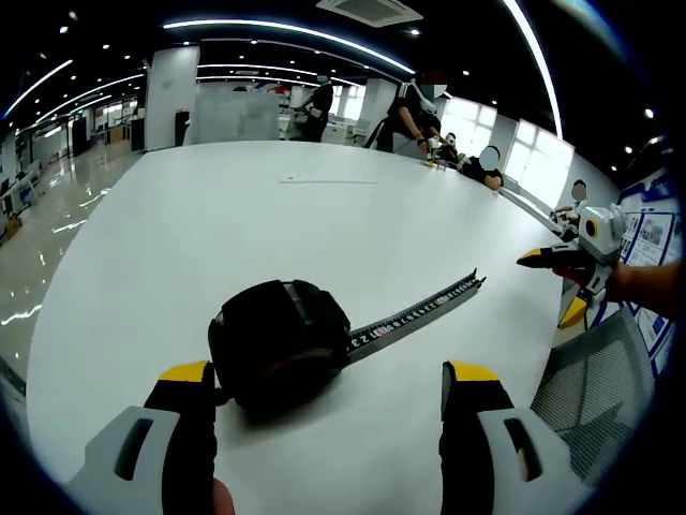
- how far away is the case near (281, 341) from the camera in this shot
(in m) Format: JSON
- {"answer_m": 0.096}
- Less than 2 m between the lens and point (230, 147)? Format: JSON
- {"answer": true}
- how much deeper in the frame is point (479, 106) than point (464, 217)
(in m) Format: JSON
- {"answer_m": 3.527}
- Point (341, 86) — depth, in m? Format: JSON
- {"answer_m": 5.432}
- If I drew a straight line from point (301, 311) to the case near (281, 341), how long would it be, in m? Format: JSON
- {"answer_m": 0.018}
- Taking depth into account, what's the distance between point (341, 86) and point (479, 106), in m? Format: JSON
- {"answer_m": 4.089}
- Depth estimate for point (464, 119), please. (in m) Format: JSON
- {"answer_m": 4.613}
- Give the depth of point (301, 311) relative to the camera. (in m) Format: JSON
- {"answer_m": 0.106}
